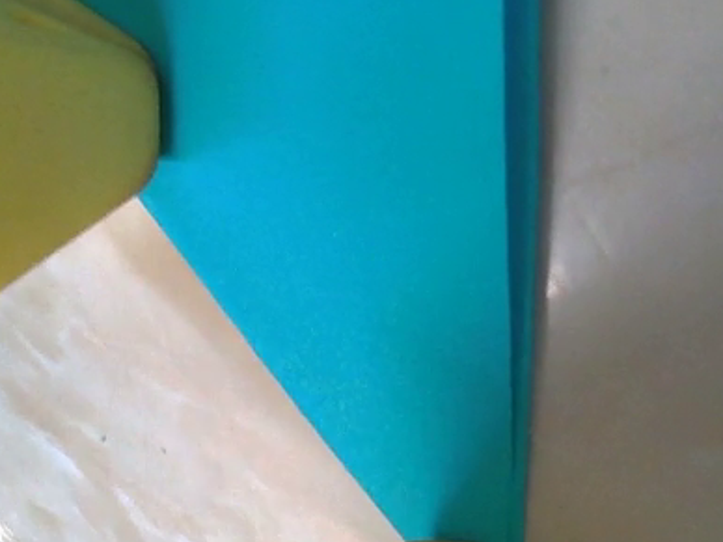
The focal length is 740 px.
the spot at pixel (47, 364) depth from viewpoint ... 132 millimetres.
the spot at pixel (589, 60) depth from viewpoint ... 60 millimetres.
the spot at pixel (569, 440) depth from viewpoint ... 74 millimetres.
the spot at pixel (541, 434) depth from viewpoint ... 75 millimetres.
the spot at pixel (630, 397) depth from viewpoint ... 68 millimetres.
